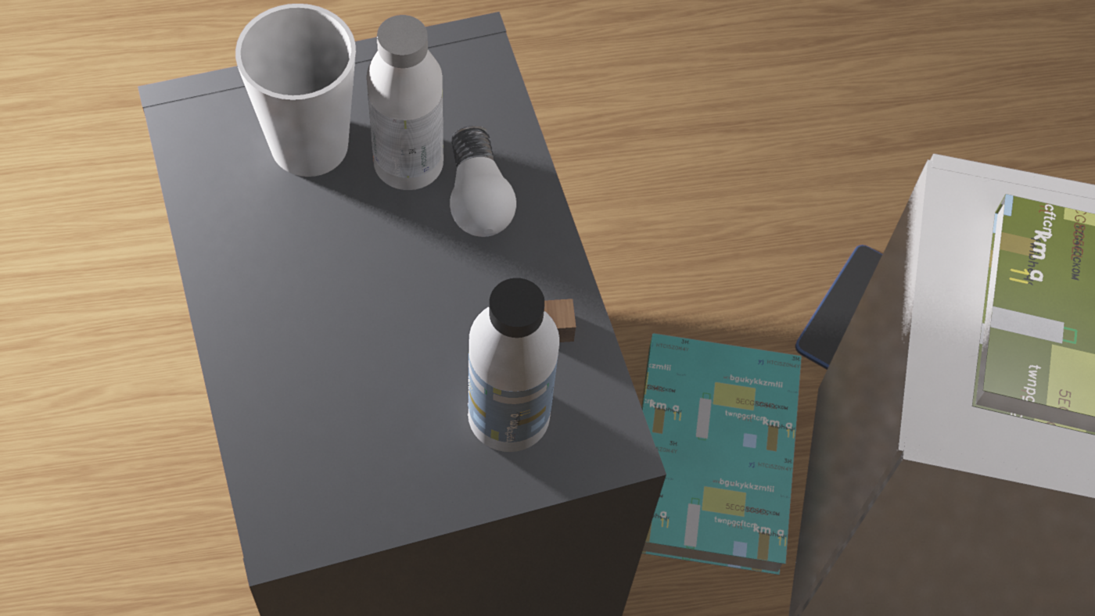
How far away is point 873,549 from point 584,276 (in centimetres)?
33.6

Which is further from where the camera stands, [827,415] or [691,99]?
[691,99]

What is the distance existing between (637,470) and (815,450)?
50.2 centimetres

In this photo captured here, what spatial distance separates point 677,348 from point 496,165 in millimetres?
485

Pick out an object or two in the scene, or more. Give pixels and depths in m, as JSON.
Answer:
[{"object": "cup", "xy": [300, 67], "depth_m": 1.023}]

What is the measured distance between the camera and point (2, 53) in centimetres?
161.7

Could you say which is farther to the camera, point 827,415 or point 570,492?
point 827,415

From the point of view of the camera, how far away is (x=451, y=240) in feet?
3.36

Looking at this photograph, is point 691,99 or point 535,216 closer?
point 535,216

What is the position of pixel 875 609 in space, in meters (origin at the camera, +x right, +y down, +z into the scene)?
(0.269, 0.247, 1.280)

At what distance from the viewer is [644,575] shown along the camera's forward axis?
1.39m

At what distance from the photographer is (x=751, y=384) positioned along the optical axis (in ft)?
4.75

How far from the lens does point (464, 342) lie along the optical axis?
98.9 centimetres

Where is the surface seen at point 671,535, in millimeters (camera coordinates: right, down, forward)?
(109, 200, 1373)

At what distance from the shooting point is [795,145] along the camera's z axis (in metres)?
1.61

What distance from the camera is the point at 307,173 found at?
1036 mm

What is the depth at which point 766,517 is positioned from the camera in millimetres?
1385

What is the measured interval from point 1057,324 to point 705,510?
428 millimetres
